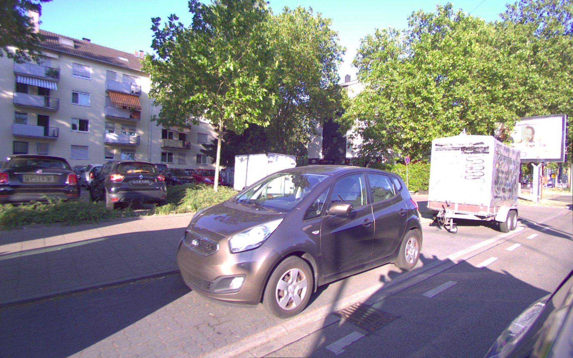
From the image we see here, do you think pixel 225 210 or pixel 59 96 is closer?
pixel 225 210

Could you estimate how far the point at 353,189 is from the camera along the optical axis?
14.8 feet

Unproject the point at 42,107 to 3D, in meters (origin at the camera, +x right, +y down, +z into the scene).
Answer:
(-23.00, -6.29, 28.41)

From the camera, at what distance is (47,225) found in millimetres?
6281

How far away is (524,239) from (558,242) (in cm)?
64

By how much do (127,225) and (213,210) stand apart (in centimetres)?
420

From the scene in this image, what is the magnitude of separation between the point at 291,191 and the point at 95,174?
361 inches

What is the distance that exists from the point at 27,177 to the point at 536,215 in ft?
55.7

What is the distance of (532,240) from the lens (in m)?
7.28

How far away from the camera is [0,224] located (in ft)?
19.3

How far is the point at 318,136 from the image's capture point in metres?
39.7

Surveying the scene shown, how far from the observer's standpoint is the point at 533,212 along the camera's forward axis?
42.5 ft

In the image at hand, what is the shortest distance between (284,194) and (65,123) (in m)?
35.4

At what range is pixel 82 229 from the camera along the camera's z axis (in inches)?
246

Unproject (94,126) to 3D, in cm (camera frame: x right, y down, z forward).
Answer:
(-2049, -511, 3231)

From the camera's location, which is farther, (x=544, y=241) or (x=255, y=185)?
(x=544, y=241)

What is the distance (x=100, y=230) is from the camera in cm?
617

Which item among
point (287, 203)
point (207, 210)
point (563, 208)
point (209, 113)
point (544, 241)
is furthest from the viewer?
point (563, 208)

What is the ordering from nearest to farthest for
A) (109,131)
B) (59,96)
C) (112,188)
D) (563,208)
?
(112,188) → (563,208) → (59,96) → (109,131)

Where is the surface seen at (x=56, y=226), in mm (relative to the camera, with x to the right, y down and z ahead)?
(-4792, 1043, 6287)

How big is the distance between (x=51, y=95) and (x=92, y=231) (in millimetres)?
31897

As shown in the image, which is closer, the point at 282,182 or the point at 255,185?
the point at 282,182

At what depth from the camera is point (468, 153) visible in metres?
8.22
